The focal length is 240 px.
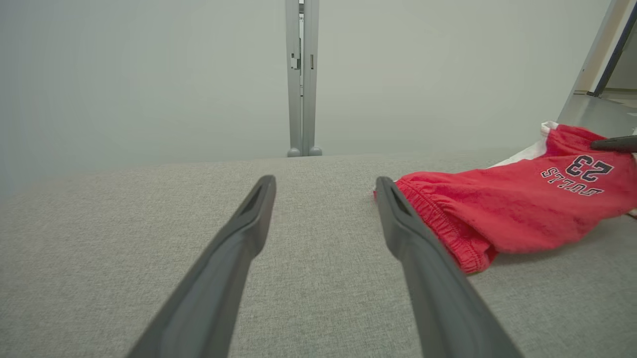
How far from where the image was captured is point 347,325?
6.85 inches

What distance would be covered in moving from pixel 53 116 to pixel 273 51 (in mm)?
574

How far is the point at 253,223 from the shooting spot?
0.251 feet

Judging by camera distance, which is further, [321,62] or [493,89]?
[493,89]

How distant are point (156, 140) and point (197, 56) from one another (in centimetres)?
25.8

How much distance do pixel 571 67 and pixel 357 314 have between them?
111.6cm

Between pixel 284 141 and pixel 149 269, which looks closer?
pixel 149 269

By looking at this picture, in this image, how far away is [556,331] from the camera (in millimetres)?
171

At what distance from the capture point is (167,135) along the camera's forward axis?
65.1 centimetres

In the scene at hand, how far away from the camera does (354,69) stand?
2.157ft

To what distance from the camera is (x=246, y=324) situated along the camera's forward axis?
0.17m

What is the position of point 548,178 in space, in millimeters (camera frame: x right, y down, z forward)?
(272, 10, 276)

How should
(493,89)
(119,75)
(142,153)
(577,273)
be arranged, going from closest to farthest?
(577,273)
(119,75)
(142,153)
(493,89)

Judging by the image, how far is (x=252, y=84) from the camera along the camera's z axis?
2.065 ft

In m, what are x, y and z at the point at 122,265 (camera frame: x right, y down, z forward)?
(-0.176, 0.085, 0.211)

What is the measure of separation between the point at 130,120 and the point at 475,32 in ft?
3.17

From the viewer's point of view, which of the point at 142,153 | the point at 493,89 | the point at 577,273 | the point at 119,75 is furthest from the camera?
the point at 493,89

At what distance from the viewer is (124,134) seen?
626 mm

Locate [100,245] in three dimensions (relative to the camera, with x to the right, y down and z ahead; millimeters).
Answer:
(-215, 74, 229)

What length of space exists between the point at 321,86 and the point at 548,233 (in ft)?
1.88

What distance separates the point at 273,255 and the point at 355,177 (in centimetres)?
17.4

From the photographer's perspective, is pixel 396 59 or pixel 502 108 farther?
pixel 502 108

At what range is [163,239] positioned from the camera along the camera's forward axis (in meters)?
0.24
